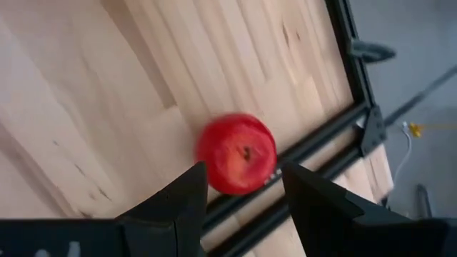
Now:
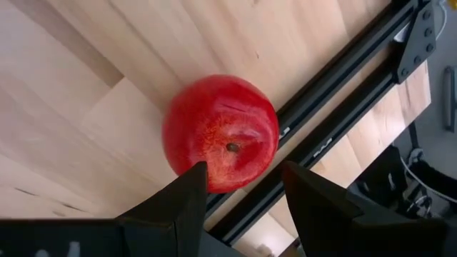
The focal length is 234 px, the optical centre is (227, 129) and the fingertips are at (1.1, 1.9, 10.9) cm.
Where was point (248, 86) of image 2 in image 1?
[258, 121]
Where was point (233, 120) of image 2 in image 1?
[247, 136]
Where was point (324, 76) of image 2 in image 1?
[308, 139]
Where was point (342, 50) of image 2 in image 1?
[321, 125]
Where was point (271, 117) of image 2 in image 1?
[272, 142]
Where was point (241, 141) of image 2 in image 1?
[251, 152]
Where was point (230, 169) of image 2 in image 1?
[242, 169]
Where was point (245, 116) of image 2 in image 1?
[255, 135]
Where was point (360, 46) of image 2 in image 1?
[333, 123]
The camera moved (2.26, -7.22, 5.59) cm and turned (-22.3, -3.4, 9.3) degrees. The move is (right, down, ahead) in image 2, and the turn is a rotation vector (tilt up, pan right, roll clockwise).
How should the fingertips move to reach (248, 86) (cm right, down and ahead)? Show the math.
Match in image 1: (258, 121)
Lens distortion: small
Without the rotation = (258, 121) rotated by (22.3, 3.4, -9.3) degrees = (266, 16)
Parallax in y = 16 - 86 = -70 px
Pixels from centre = 16 - 129 = -113 px
Depth = (focal length * move down - pixels from centre * move ahead) / parallax = (234 * (-7.22) - (-113) * 5.59) / (-70) = (-1689.48 - (-631.67)) / (-70) = -1057.81 / (-70) = 15.1 cm
Right of the camera = (x - centre x) * depth / focal length = (248 - 227) * 15.1 / 234 = 1.4 cm
Down from the camera = (y - centre y) * depth / focal length = (86 - 129) * 15.1 / 234 = -2.8 cm
From the fingertips = (right, down, depth) - fingertips = (1.4, -2.8, 15.1) - (1.1, 1.9, 10.9) = (0.3, -4.7, 4.2) cm
Would closing now pinch that exact spot? no
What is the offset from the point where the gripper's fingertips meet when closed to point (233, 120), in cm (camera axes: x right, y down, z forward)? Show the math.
Match in image 1: (247, 136)
Lens distortion: small
Without the rotation = (247, 136) rotated by (22.3, 3.4, -9.3) degrees = (256, 36)
Parallax in y = 36 - 120 = -84 px
Pixels from centre = 36 - 129 = -93 px
Depth = (focal length * move down - pixels from centre * move ahead) / parallax = (234 * (-7.22) - (-93) * 5.59) / (-84) = (-1689.48 - (-519.87)) / (-84) = -1169.61 / (-84) = 13.9 cm
Right of the camera = (x - centre x) * depth / focal length = (233 - 227) * 13.9 / 234 = 0.4 cm
Down from the camera = (y - centre y) * depth / focal length = (120 - 129) * 13.9 / 234 = -0.5 cm
From the fingertips = (right, down, depth) - fingertips = (0.4, -0.5, 13.9) - (1.1, 1.9, 10.9) = (-0.7, -2.4, 3.0) cm
Would closing now pinch that exact spot? no
